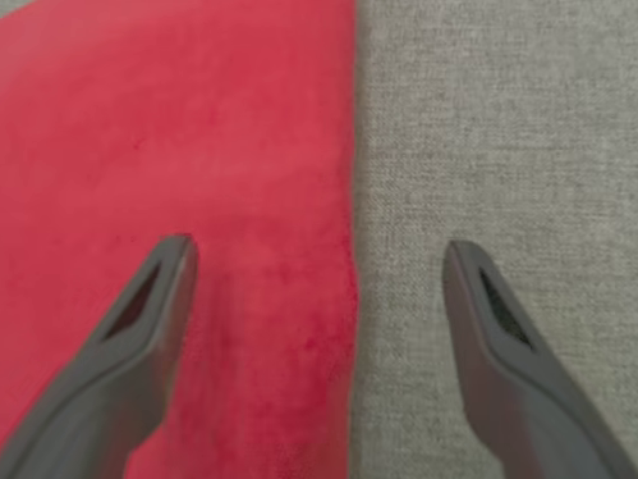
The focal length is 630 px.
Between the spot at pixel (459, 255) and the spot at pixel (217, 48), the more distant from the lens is the spot at pixel (217, 48).
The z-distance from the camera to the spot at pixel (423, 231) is 15.3 cm.
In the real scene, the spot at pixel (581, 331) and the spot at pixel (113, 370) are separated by 9.9 cm, point to point.
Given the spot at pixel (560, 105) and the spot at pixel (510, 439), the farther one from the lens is the spot at pixel (560, 105).
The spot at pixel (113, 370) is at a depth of 8.2 cm.
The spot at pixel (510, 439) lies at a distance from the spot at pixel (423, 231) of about 7.5 cm.
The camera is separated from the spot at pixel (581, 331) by 13.7 cm.
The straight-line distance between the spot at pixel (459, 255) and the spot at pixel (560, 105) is 7.1 cm.
